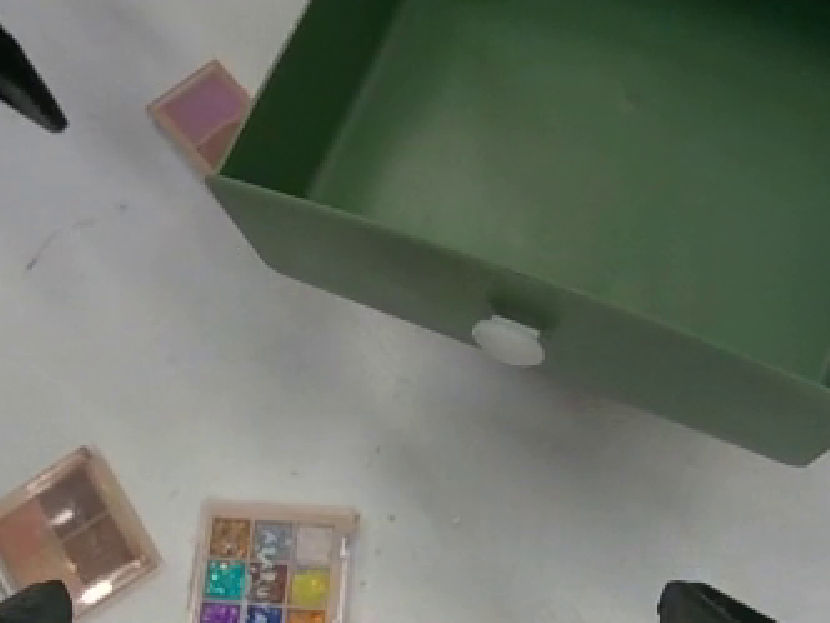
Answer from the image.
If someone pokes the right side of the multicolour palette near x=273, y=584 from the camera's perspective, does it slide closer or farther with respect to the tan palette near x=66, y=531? closer
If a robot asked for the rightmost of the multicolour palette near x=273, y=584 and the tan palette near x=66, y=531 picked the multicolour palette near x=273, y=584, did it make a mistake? no
